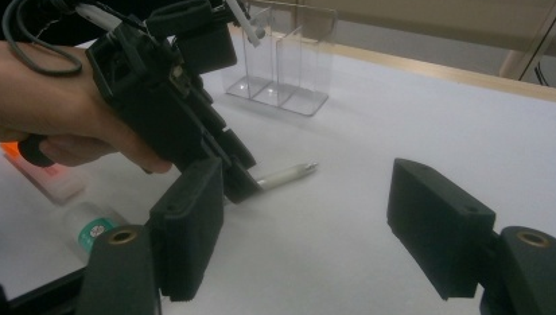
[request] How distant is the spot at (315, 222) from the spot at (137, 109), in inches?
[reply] 6
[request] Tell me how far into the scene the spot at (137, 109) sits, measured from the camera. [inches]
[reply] 6
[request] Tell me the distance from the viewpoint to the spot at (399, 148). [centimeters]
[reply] 30
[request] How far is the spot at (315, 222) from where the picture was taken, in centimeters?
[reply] 23
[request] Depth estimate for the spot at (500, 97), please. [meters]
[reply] 0.36
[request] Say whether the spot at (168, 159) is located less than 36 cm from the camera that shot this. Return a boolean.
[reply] true
